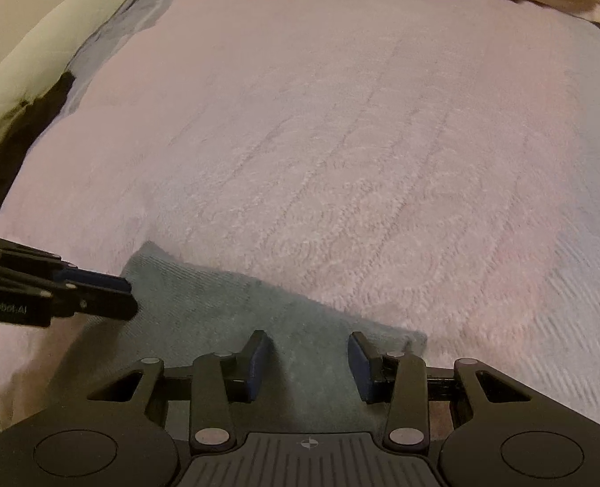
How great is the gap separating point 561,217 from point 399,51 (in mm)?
221

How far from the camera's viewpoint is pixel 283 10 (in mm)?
398

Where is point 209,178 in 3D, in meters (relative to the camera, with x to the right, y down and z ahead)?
(-0.079, -0.056, 0.275)

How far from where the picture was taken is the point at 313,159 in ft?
0.81

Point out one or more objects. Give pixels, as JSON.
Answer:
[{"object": "dark cloth", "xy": [29, 131]}]

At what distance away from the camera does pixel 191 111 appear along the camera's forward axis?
0.34 m

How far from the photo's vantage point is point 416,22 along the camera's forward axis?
297mm

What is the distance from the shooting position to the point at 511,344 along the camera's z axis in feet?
0.47

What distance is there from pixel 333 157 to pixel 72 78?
90.8 cm

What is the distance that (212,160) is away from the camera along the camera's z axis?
286 mm

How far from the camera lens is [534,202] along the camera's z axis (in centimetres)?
17.5

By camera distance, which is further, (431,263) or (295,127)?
(295,127)

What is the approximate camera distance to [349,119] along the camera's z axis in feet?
0.84

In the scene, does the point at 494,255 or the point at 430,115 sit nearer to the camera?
the point at 494,255

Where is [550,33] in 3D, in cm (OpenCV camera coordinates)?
(28.5, -25.3, 24.0)

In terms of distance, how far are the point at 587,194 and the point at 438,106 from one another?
13.6cm

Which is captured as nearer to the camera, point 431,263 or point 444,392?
point 444,392

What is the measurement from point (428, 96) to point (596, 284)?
19.4cm
